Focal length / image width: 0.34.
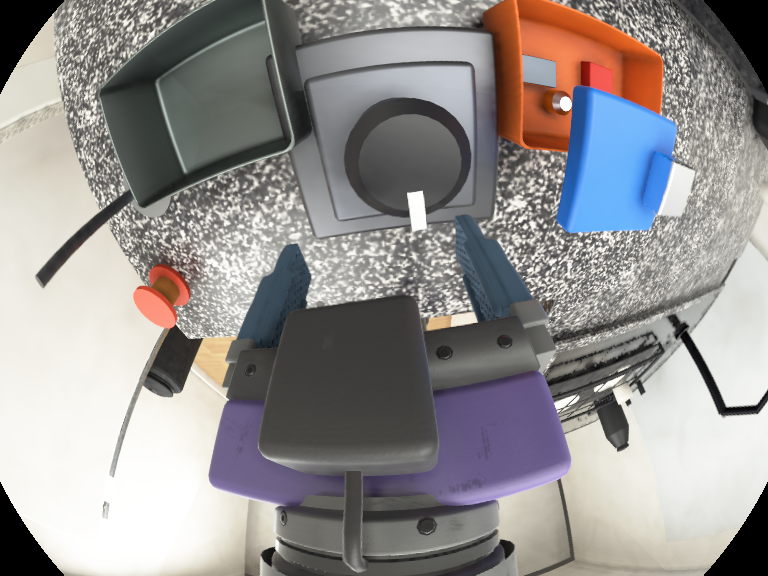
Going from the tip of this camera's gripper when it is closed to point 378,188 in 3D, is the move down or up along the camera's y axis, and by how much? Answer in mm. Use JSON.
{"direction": "up", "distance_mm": 26}

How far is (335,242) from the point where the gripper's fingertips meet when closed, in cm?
16.8

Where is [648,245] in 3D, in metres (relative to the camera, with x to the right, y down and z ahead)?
(0.521, -0.084, 0.315)

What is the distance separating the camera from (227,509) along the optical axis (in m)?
2.021

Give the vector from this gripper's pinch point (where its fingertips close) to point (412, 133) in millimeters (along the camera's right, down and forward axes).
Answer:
(17, -48, -49)

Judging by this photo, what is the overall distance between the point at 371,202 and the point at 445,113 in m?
0.062

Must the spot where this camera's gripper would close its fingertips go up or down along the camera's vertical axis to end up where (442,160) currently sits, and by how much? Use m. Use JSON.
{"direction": "up", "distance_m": 0.039}

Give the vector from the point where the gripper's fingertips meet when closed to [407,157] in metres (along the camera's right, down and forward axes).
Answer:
(0.015, -0.039, -0.041)

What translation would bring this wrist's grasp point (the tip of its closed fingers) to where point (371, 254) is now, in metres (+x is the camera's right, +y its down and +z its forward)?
(-0.012, -0.017, 0.170)

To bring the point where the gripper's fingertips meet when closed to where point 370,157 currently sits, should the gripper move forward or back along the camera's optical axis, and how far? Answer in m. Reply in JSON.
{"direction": "back", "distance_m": 0.041}

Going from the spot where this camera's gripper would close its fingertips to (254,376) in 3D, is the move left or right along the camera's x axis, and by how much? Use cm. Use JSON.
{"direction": "left", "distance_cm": 3.7}

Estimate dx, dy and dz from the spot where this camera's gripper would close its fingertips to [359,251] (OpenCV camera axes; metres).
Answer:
(-0.027, -0.021, 0.166)

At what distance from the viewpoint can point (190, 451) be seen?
6.229ft

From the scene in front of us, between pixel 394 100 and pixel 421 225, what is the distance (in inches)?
2.73

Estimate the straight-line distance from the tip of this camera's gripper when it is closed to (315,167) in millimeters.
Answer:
119

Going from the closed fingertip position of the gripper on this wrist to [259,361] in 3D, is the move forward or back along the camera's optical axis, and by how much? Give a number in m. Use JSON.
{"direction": "back", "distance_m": 0.080}

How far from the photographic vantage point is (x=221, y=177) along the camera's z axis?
24.0 cm

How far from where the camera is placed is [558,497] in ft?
7.069

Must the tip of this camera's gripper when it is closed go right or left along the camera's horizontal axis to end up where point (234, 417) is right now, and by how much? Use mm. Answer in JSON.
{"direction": "left", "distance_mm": 40}

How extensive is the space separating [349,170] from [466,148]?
0.203 ft
